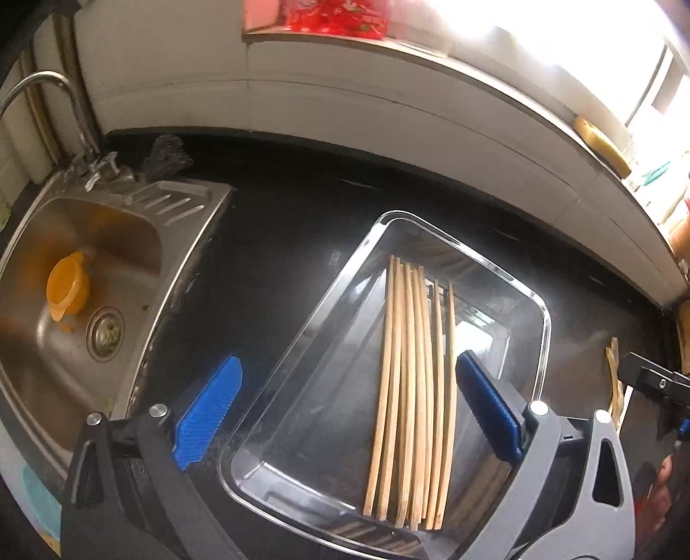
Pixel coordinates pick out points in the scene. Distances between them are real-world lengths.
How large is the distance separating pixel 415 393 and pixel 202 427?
0.564 feet

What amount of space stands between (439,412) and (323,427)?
0.321 feet

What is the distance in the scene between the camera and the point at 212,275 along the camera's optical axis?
9.13 inches

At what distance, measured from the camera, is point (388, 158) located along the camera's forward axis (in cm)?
29.4

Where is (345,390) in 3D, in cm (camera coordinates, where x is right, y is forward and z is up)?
(0.0, 20.2, -8.9)

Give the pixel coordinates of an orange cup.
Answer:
(68, 286)

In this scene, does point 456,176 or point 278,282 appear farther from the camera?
point 456,176

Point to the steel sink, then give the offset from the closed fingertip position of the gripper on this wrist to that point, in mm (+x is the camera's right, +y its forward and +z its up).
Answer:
(180, 215), offset (-187, 123, 108)

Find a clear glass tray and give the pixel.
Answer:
[532, 301]

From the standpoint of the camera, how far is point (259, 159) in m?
0.309

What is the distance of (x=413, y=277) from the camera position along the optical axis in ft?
0.835

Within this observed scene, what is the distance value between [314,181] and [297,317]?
175 mm

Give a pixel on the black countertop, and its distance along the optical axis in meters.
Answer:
(293, 206), 0.287 meters

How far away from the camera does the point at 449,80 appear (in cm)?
19.2

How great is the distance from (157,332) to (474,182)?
1.263 ft

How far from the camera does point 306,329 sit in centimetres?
17.5

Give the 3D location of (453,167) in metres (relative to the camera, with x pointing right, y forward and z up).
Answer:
(0.130, 0.282, 0.135)

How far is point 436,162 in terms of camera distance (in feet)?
0.927

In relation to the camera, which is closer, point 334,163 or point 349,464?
point 349,464

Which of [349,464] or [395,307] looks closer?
[349,464]

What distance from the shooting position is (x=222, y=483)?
0.114 m
